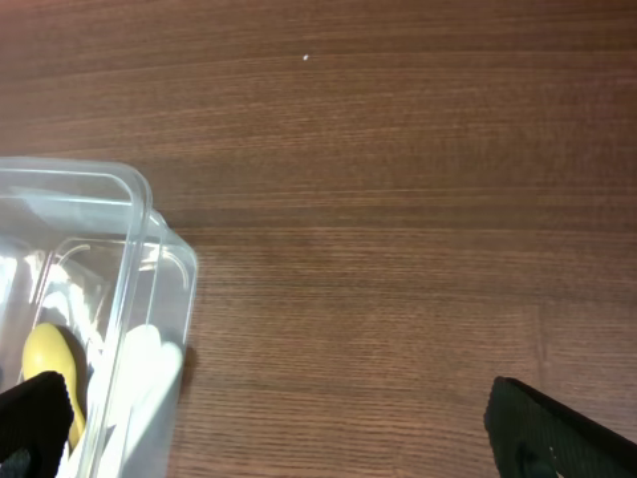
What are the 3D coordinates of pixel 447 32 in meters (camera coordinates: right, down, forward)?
(0.089, -0.143, 0.306)

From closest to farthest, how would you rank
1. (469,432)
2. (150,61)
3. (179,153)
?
(469,432) → (179,153) → (150,61)

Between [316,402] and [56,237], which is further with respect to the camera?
[56,237]

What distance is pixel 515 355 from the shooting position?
0.24 meters

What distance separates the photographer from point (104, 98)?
1.044ft

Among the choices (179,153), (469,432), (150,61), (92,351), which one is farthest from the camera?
(150,61)

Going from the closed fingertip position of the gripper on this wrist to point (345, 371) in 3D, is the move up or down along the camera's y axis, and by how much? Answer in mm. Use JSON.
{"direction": "down", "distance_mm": 41}

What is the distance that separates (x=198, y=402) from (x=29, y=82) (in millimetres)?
292

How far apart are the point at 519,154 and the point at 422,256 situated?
0.291 ft

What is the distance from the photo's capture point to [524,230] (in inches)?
10.33

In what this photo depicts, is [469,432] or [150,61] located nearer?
[469,432]

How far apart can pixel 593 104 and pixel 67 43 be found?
15.44 inches

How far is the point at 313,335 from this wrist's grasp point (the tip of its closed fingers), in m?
0.16

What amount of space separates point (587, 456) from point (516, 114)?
256 millimetres

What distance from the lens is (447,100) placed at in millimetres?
291

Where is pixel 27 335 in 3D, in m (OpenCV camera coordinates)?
(-0.194, 0.064, 0.268)

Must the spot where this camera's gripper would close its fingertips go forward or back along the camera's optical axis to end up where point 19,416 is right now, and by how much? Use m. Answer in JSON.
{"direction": "back", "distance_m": 0.022}

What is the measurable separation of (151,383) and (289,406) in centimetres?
8.1

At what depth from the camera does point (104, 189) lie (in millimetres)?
199

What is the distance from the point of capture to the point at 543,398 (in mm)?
84

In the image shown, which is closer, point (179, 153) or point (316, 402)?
point (316, 402)

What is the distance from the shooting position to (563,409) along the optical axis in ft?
0.26

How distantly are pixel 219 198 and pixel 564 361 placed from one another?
0.22 meters

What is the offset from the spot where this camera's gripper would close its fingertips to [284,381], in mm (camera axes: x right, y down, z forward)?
(-11, 48, 154)

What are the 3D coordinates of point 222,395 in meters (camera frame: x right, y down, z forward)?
(-0.057, 0.092, 0.249)

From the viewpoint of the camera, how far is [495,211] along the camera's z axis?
0.876 feet

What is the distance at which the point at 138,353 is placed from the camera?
0.25 meters
